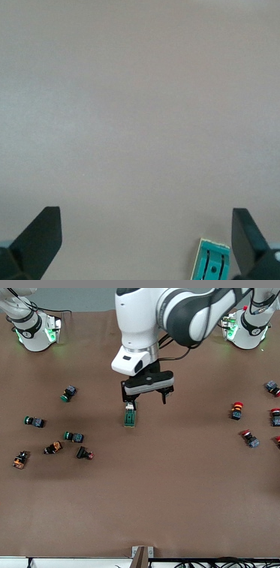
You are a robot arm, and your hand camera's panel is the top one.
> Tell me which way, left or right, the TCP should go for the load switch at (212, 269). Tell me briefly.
I'm going with right.
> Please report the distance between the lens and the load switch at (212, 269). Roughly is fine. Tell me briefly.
It's about 408 mm away.
